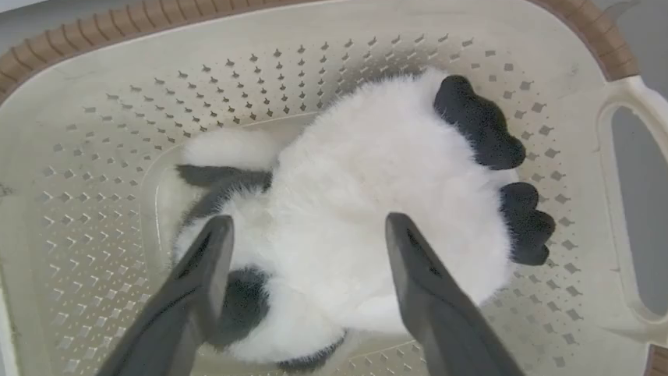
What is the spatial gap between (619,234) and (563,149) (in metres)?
0.050

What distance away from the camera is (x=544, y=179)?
21.0 cm

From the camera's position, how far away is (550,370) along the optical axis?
185mm

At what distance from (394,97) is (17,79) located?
0.182 meters

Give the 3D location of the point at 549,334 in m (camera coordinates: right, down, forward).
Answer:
(0.113, 0.077, 0.196)

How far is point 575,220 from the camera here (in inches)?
7.65

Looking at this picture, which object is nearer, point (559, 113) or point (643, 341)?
point (643, 341)

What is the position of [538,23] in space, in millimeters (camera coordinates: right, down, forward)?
(98, -78, 193)

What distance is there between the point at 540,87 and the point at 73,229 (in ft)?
0.895

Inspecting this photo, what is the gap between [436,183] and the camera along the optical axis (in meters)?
0.192

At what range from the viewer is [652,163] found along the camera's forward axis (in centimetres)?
34.5

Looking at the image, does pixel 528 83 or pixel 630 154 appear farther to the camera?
pixel 630 154

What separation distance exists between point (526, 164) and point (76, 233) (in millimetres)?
266

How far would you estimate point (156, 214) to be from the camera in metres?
0.282

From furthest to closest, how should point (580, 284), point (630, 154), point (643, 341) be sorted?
point (630, 154) > point (580, 284) > point (643, 341)

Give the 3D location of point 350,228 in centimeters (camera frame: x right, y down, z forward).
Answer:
(0.8, 1.9, 18.2)

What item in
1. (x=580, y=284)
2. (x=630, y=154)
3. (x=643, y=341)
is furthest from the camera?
(x=630, y=154)

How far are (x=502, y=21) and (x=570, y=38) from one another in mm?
34

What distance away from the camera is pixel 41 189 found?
205 mm

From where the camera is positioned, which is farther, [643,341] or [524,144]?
[524,144]

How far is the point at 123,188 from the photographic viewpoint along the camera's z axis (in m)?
0.259

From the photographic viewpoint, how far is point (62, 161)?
21.7 cm
